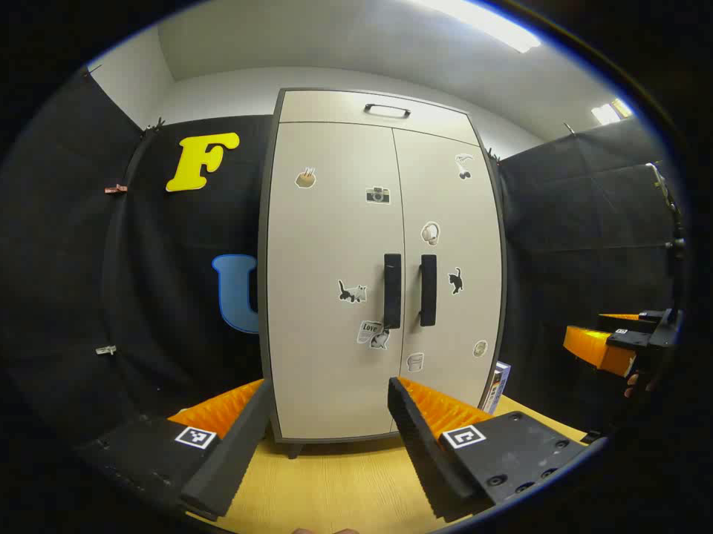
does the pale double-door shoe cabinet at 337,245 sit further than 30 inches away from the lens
nope
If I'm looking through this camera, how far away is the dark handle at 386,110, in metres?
Estimated at 0.466 metres.
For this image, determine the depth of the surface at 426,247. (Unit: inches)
17.9 inches from the camera.
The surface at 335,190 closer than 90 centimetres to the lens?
yep
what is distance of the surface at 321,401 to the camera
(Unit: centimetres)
Looks like 40.9 centimetres.
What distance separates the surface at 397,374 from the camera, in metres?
I'd say 0.436 metres.
